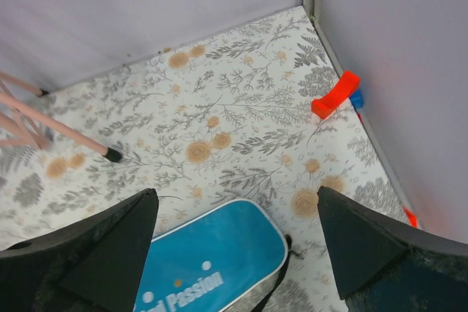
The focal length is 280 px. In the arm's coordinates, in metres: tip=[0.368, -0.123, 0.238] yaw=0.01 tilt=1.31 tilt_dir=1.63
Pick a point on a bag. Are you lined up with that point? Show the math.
Bag: pixel (218, 255)
Going straight down, the gripper lands at: (271, 245)
Error right in the picture ~ -0.065 m
Error up in the picture ~ -0.008 m
Picture right, in the arm's axes = (cos(yaw), sin(yaw)) = (cos(0.01), sin(0.01)) = (1.000, 0.010)
Picture up, in the arm's axes = (-sin(yaw), cos(yaw)) = (-0.010, 1.000)
Move = error right * picture right + error up * picture up = -0.065 * (1.000, 0.010) + (-0.008) * (-0.010, 1.000) = (-0.065, -0.009) m
Goal = tip + move = (0.368, -0.123) + (-0.065, -0.009) = (0.303, -0.132) m
Length of the move = sqrt((-0.065)**2 + (-0.009)**2) = 0.066 m
Lined up (within 0.02 m)? 0.066 >= 0.02, so no
